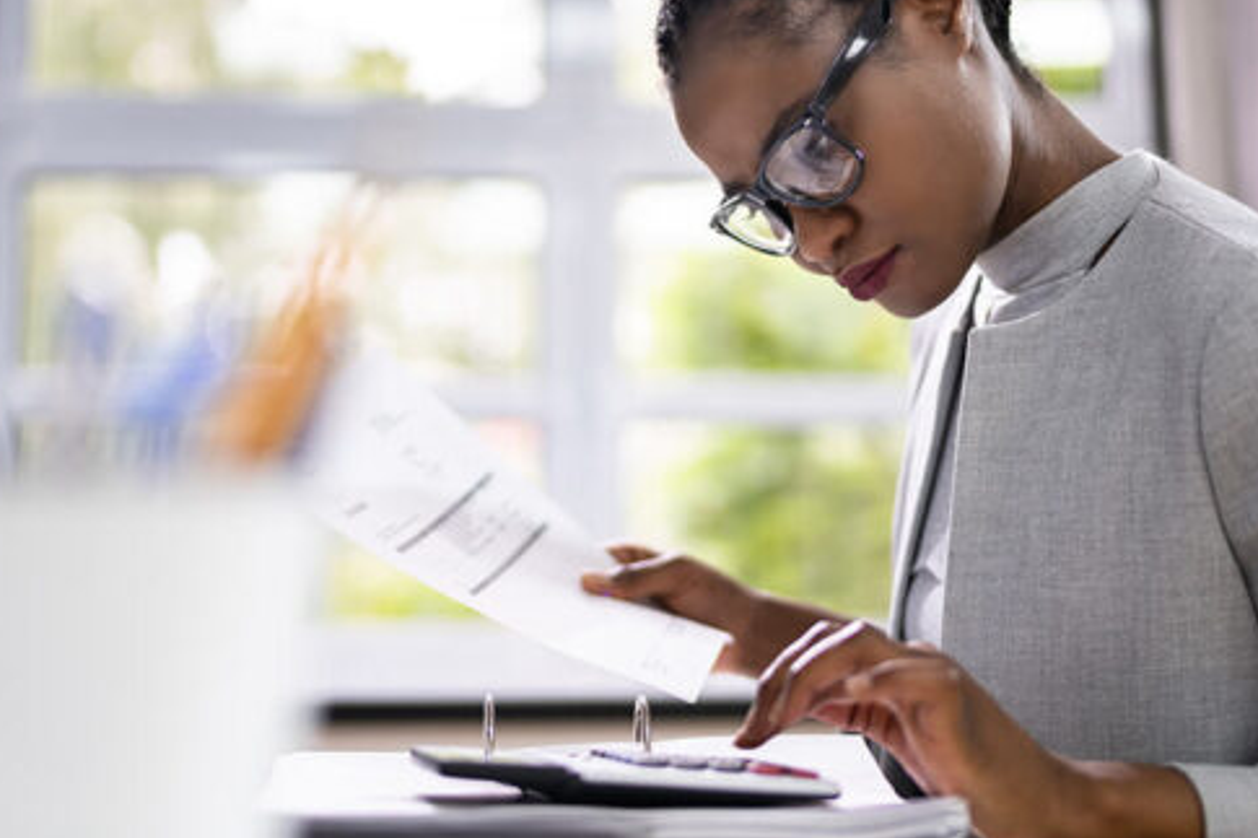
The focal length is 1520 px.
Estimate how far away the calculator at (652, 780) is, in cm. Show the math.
Edges: (433, 772), (828, 780)
Actual size ~ 15.4 cm
Apparent size = sqrt((828 - 433)**2 + (780 - 772)**2) = 395 px
Distance from the camera = focal length * actual size / apparent size = 1520 * 15.4 / 395 = 59.3 cm
